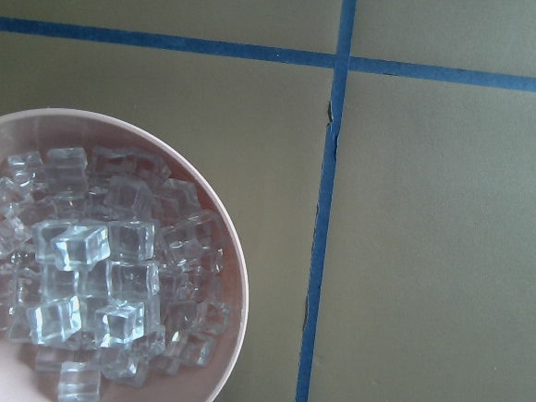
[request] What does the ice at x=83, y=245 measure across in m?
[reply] 0.035
